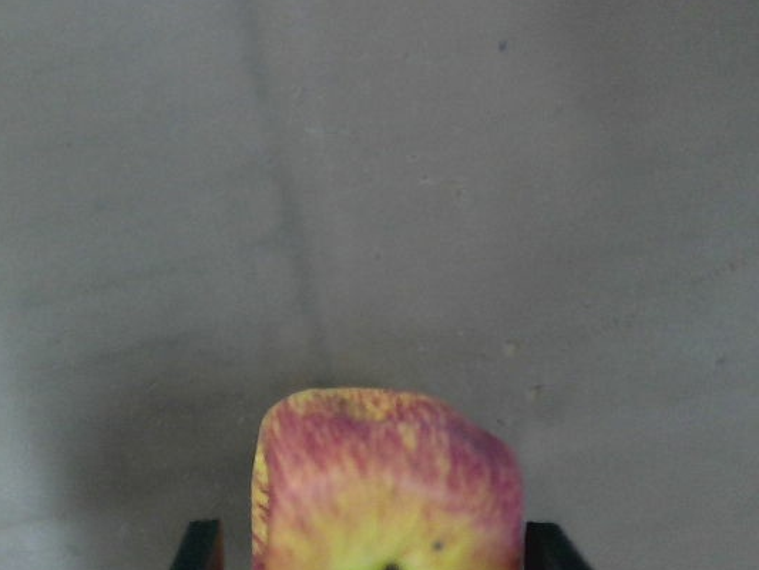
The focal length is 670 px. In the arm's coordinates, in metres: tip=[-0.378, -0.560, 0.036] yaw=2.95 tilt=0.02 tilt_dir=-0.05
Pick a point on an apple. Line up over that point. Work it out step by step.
Apple: at (386, 500)
Going straight down, the gripper lands at: (363, 498)
Gap right in the picture ≈ 0.005 m
Gap up in the picture ≈ 0.012 m
Picture right, in the arm's axes = (cos(yaw), sin(yaw)) = (cos(2.95), sin(2.95)) = (-0.982, 0.190)
Picture up, in the arm's axes = (-sin(yaw), cos(yaw)) = (-0.190, -0.982)
Move = gap right · picture right + gap up · picture up = 0.005 · (-0.982, 0.190) + 0.012 · (-0.190, -0.982) = (-0.007, -0.011) m
Target = tip + move = (-0.378, -0.560) + (-0.007, -0.011) = (-0.385, -0.571) m
Length of the move = √((-0.007)² + (-0.011)²) = 0.013 m
Already lined up (within 0.02 m)? 0.013 < 0.02, so yes
